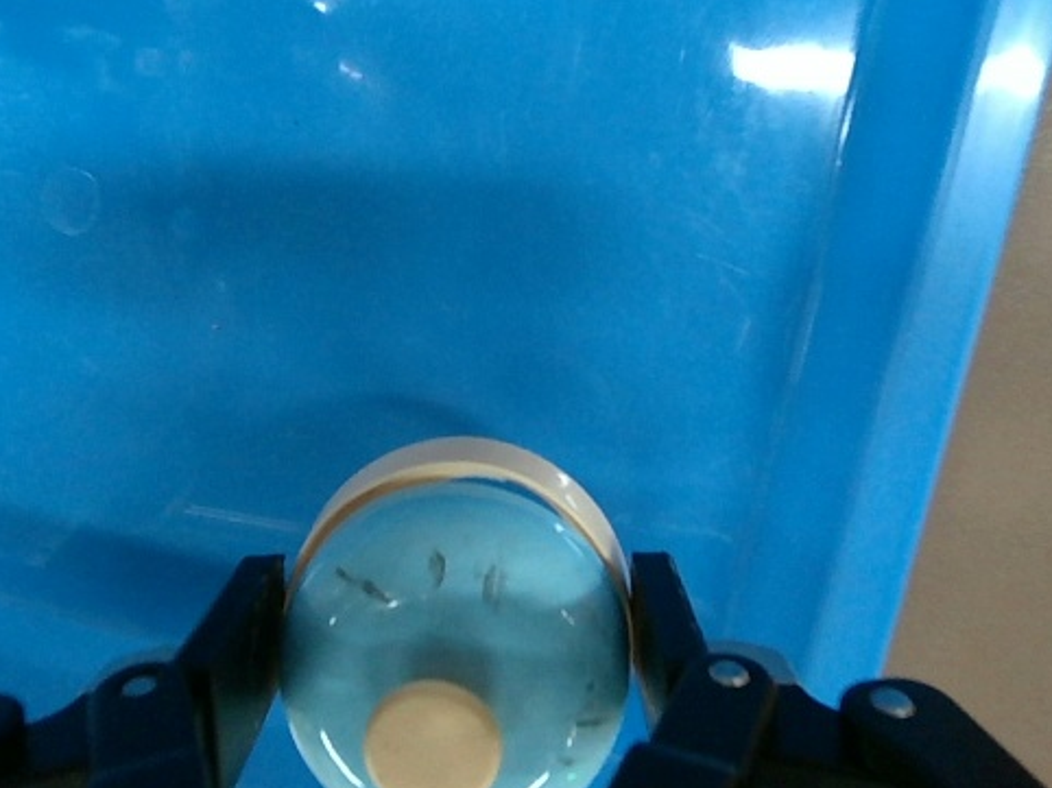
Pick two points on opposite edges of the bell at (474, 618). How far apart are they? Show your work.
Real size ≈ 5.5 cm
Endpoints: (284, 618), (631, 618)
Apparent size = 631 − 284 = 347 px
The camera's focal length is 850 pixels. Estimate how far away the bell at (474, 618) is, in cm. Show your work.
Distance from the camera = focal length × real size ÷ apparent size = 850 × 5.5 ÷ 347 = 13.5 cm
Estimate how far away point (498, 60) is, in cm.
18.5
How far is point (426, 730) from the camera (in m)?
0.117
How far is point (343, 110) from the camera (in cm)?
19.1
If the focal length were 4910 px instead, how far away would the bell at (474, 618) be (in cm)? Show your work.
Distance from the camera = focal length × real size ÷ apparent size = 4910 × 5.5 ÷ 347 = 77.8 cm
